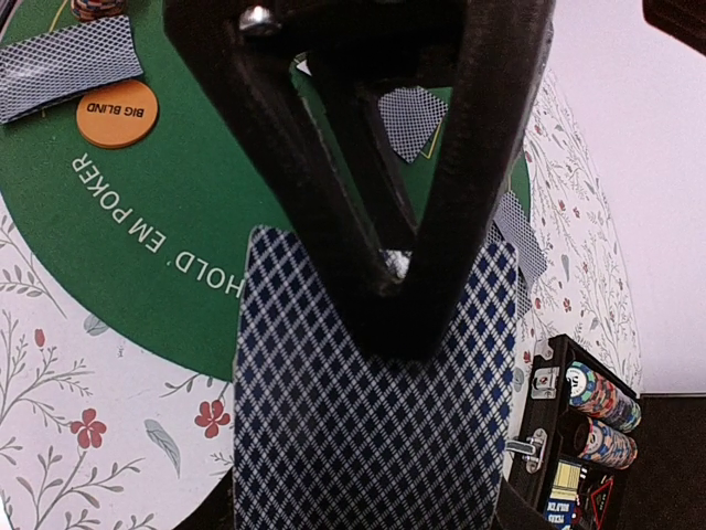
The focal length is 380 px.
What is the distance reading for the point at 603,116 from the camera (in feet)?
1.589

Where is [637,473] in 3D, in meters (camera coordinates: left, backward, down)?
(-0.320, -0.296, 0.239)

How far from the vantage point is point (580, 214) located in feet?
1.396

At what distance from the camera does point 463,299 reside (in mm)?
67

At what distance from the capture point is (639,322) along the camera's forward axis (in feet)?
1.505

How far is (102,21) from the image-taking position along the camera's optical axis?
166mm

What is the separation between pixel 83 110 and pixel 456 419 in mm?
225

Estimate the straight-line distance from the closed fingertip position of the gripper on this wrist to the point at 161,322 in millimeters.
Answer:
121

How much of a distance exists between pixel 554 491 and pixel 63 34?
48.2 cm

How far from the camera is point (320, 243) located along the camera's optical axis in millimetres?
66

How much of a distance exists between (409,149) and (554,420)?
240mm

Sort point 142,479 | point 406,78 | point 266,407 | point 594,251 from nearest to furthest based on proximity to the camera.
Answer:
point 266,407
point 406,78
point 142,479
point 594,251

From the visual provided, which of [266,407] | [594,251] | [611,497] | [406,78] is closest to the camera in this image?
[266,407]

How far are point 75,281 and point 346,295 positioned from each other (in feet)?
0.505

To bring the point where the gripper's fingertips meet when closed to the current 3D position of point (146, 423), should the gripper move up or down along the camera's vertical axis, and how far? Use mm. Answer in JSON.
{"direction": "down", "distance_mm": 24}

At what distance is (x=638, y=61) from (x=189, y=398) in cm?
69.4

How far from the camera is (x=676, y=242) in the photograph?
1.324 feet

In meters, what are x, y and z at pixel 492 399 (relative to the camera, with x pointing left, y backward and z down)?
(-0.025, -0.062, 0.025)

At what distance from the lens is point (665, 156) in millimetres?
406

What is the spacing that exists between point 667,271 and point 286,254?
1.923ft

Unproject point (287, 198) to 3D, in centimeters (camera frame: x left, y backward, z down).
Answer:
(1.2, -6.4, -1.1)

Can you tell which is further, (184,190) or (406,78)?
(184,190)

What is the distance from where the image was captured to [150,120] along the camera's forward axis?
0.180m

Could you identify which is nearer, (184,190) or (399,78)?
(399,78)

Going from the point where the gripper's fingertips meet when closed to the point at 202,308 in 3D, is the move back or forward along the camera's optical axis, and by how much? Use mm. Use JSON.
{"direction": "forward", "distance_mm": 83}

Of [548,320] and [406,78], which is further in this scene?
[548,320]

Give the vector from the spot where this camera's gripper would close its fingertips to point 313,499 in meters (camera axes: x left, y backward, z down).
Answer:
(0.009, 0.035, -0.009)
